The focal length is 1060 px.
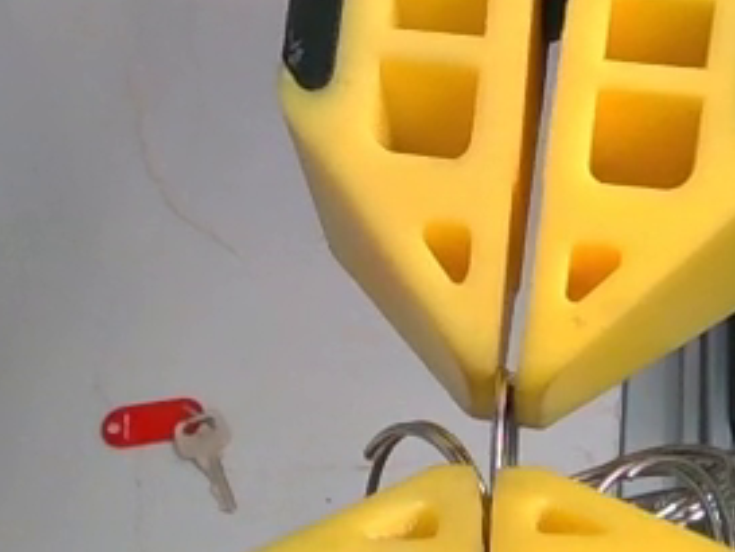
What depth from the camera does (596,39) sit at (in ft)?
0.346

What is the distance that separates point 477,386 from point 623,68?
0.115 ft

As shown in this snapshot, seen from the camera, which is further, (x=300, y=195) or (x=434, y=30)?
(x=300, y=195)

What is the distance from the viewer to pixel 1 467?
0.541 meters

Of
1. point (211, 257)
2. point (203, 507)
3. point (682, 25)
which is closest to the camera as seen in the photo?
point (682, 25)

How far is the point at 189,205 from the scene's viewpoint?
2.070ft

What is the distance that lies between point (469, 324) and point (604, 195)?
18 millimetres

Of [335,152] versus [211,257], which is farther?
[211,257]

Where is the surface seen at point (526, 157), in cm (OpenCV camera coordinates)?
(1.7, -1.3, 11.4)

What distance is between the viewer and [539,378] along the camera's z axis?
4.08 inches

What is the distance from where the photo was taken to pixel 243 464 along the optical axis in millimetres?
534

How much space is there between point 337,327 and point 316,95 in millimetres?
467

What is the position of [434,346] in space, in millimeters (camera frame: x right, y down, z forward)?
(7, 7, 111)

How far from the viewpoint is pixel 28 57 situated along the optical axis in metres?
0.713

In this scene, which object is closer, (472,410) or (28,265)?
(472,410)

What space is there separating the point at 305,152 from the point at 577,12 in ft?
0.106

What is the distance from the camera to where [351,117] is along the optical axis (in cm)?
11.0

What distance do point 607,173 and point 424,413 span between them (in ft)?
1.441

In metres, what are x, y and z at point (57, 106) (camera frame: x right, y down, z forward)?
(-0.195, -0.109, 0.684)

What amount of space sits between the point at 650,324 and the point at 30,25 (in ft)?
2.291

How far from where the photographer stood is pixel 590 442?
53.1 cm

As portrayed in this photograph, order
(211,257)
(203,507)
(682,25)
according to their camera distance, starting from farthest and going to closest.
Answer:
(211,257)
(203,507)
(682,25)

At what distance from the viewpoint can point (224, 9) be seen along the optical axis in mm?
735
